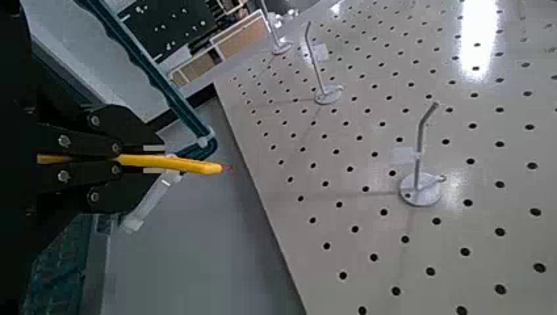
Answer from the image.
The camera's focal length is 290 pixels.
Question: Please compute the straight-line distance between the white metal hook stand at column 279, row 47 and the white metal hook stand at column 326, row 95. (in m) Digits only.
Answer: 0.175

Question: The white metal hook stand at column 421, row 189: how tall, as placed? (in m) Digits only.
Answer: 0.025

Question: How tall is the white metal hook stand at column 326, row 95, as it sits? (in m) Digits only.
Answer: 0.015

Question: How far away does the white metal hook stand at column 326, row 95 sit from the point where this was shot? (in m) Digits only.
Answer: 0.364

